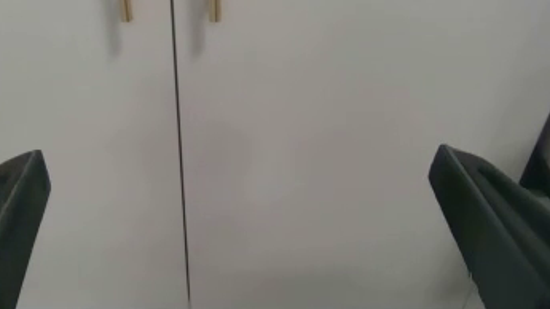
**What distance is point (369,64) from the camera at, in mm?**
About 547 mm

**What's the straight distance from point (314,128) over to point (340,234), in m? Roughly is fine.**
About 0.17 m

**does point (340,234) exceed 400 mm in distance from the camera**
Yep

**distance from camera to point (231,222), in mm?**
About 649 mm

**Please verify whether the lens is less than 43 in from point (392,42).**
Yep

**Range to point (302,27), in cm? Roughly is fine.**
About 52 cm

